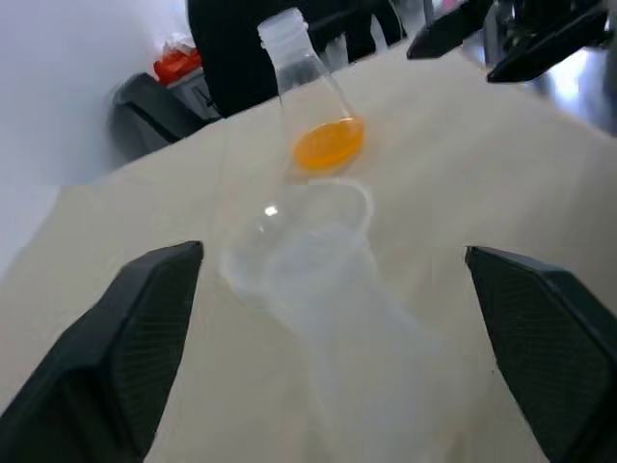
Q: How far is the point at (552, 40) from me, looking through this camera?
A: Depth: 20.7 cm.
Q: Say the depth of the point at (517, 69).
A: Depth: 21.6 cm.
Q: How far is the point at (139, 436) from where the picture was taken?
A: I'd estimate 6.5 cm.
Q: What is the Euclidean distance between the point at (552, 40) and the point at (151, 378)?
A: Just about 25.3 cm.
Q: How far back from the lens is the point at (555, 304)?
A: It's about 6.6 cm away.
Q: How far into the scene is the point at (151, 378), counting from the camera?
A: It's about 6.8 cm away.
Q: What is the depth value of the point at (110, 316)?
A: The camera is 6.2 cm from the point at (110, 316).
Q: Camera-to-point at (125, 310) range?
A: Somewhere near 6.2 cm.
